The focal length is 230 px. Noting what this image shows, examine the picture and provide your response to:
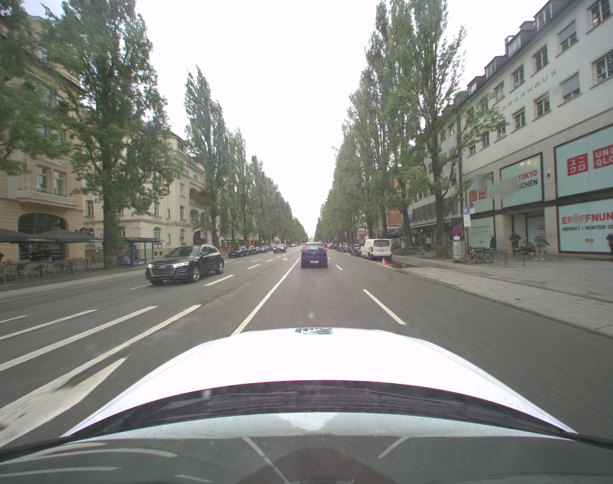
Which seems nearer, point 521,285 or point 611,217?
point 521,285

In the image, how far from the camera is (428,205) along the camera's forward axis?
3312 cm

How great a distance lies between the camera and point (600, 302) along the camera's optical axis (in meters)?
5.20

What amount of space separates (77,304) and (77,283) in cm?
587

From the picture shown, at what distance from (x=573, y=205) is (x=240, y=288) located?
2139 cm

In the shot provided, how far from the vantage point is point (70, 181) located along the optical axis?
21828 mm

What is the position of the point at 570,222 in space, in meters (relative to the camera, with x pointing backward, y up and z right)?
(-15.36, 1.18, 17.36)

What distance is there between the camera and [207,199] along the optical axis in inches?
1564

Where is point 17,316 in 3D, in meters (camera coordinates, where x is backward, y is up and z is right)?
(-5.60, -1.84, -7.15)

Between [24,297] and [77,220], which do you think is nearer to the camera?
[24,297]

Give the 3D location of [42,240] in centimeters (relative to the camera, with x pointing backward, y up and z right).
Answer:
(-1332, 1, -1557)

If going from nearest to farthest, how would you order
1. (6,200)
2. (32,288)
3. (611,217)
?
1. (32,288)
2. (611,217)
3. (6,200)

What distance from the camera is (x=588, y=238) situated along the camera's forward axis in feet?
47.1

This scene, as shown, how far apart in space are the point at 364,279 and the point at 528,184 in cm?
1836

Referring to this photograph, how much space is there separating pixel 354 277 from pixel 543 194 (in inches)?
696

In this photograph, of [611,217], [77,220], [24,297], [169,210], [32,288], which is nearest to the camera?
[24,297]

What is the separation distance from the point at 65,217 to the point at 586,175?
41.4m

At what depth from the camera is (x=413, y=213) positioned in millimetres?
38344

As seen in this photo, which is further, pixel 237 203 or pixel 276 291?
pixel 237 203

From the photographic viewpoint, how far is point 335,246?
51.5 meters

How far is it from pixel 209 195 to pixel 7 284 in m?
28.4

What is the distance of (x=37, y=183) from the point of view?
752 inches

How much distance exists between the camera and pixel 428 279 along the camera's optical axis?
29.4ft
